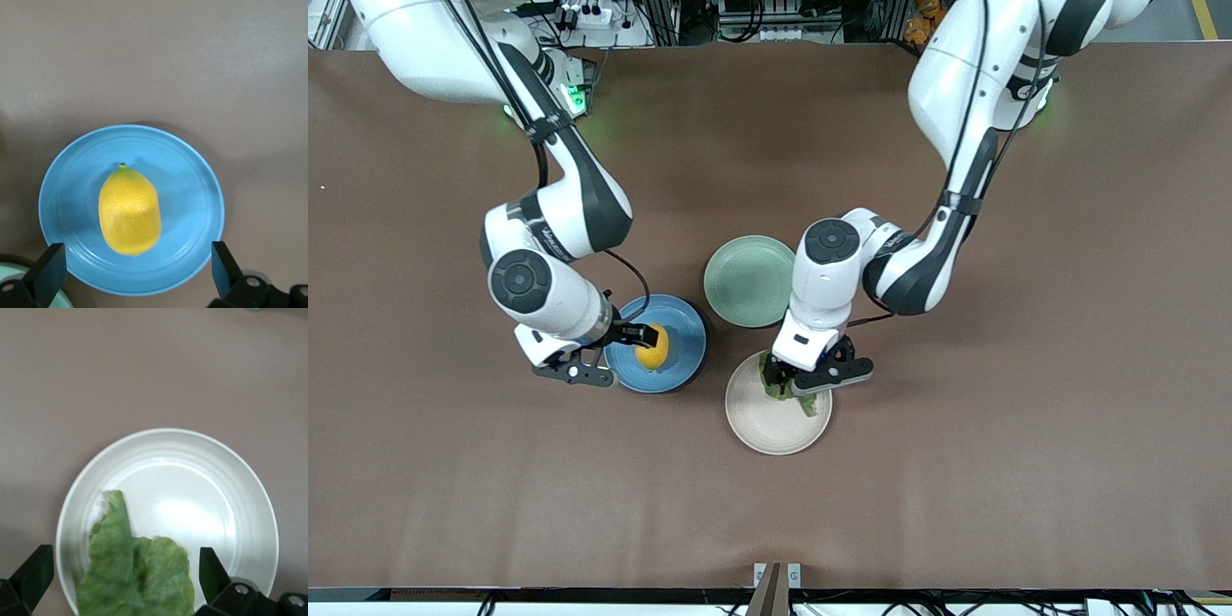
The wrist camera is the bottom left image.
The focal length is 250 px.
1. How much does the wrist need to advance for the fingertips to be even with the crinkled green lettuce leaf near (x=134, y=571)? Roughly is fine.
roughly 5 centimeters
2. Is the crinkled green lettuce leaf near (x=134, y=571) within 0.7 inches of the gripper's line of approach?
nope
